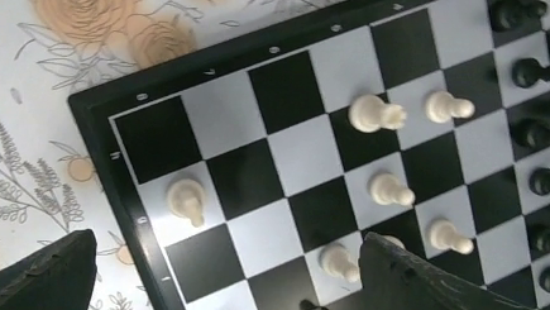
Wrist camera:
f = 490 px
Which half of the photo should I crop off to keep the white pawn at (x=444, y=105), right or left?
Answer:
Left
Which side of the image has the white pawn in it, left or right?
Answer:
Right
